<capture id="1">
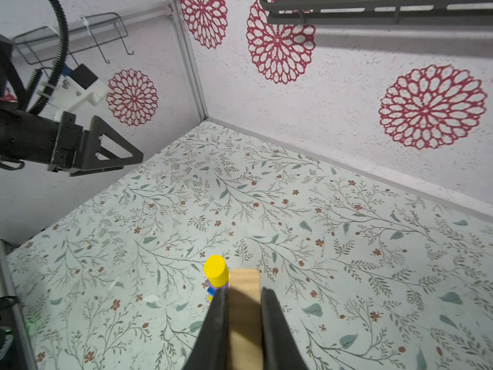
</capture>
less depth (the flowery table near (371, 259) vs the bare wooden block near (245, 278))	The bare wooden block.
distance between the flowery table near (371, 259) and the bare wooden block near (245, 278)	417 millimeters.
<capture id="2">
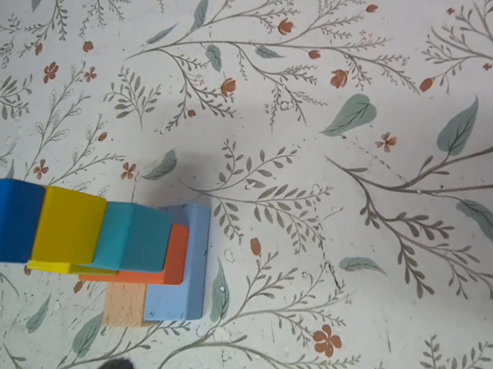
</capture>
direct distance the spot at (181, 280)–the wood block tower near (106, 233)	49 millimeters.
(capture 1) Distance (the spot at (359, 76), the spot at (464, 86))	182 millimeters.
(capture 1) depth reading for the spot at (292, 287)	400 millimeters.
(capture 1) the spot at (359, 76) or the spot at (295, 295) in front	The spot at (295, 295).
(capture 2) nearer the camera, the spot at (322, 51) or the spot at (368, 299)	The spot at (368, 299).
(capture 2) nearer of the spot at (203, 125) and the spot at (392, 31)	The spot at (392, 31).
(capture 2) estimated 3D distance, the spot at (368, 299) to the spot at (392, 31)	145 millimeters.
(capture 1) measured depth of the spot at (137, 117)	742 millimeters.
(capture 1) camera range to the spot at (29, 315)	429 millimeters.
